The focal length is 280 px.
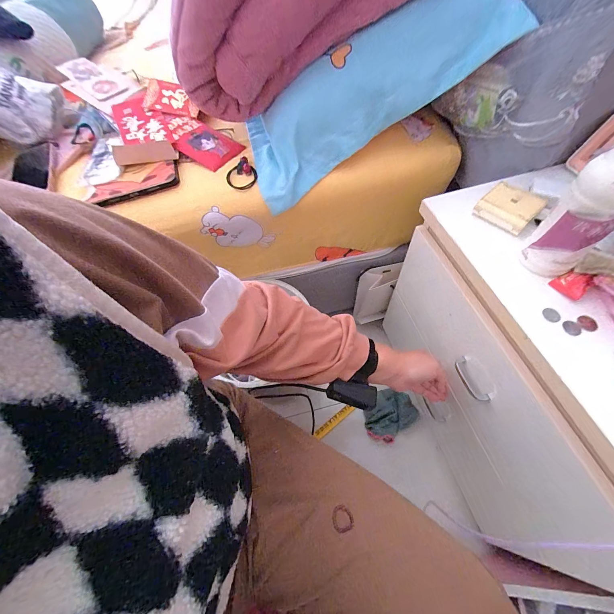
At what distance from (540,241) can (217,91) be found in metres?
0.514

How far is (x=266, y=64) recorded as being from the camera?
1.362ft

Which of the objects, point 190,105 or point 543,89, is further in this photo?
point 190,105

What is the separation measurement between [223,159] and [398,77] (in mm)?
321

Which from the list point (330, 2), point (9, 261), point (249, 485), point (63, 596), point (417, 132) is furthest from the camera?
point (417, 132)

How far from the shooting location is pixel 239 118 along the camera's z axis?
51.2 centimetres

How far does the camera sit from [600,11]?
0.316 m

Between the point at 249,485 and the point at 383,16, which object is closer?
the point at 249,485

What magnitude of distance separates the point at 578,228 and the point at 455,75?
0.289 meters

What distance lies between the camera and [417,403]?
73.7 centimetres

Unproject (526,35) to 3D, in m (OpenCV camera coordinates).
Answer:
(0.287, -0.354, 0.371)

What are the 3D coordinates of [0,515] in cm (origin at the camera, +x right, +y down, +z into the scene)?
(-11.7, 7.9, 10.8)

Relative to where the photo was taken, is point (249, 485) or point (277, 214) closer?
point (249, 485)

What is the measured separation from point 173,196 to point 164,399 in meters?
0.454

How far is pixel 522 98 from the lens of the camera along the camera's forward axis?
1.325ft

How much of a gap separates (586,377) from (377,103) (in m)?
0.454

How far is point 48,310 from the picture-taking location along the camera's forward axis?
0.123 meters

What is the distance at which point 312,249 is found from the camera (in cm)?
61.5

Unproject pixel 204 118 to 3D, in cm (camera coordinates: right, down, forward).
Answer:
(-21.0, -38.7, 58.2)

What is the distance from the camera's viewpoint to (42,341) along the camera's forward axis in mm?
125

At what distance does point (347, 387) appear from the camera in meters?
0.413

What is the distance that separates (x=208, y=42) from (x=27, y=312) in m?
0.450

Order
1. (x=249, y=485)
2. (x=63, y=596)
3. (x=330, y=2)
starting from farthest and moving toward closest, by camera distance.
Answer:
1. (x=330, y=2)
2. (x=249, y=485)
3. (x=63, y=596)
